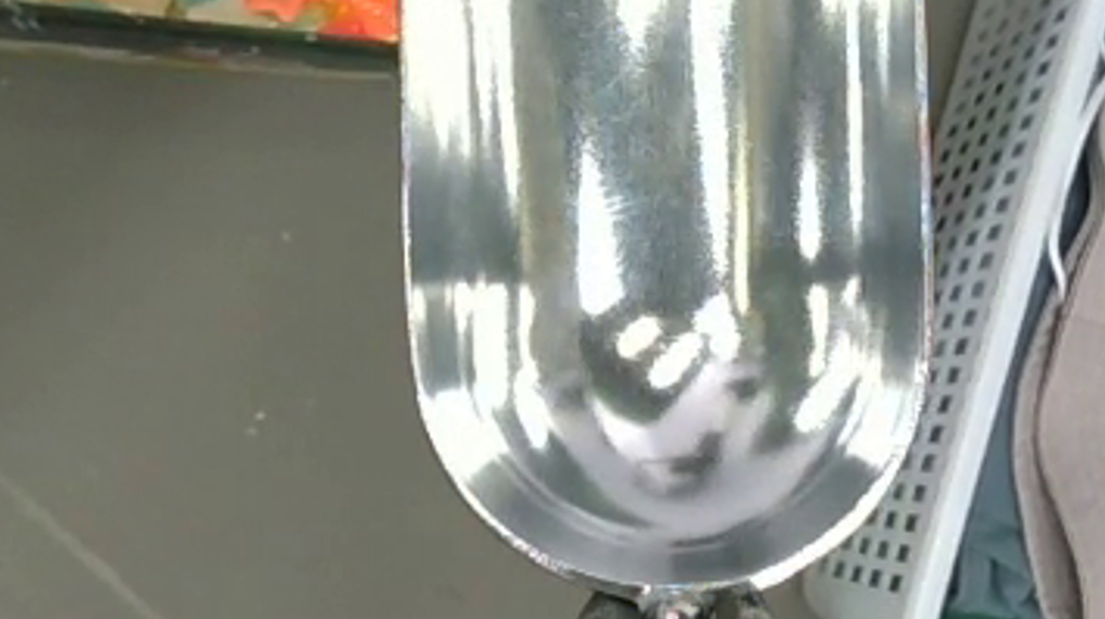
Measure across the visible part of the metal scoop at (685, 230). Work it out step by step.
True size ≈ 5.7 cm
Edge pixels: (406, 230), (926, 230)
Size in pixels = 926 - 406 = 520 px
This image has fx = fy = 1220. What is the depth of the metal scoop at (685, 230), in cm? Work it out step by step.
Distance = focal length × true size / size in pixels = 1220 × 5.7 / 520 = 13.4 cm
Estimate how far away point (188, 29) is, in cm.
32.8
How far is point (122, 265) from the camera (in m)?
0.336
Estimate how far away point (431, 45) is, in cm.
13.0
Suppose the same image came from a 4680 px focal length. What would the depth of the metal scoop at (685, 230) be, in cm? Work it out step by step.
Distance = focal length × true size / size in pixels = 4680 × 5.7 / 520 = 51.3 cm
